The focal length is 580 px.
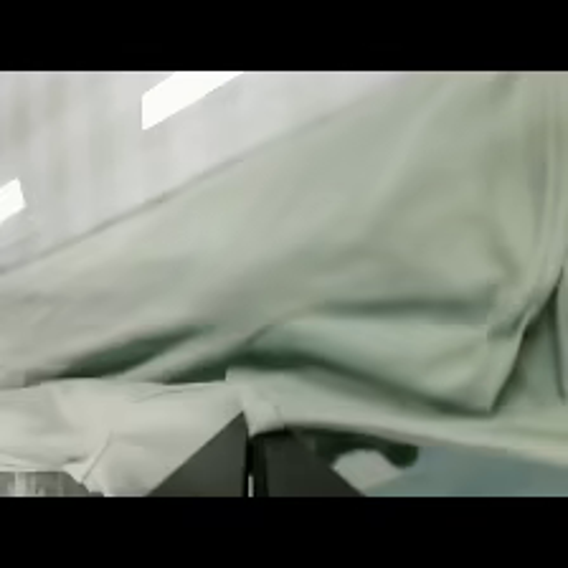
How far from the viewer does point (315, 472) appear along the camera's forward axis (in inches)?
5.66

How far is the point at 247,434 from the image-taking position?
0.570ft
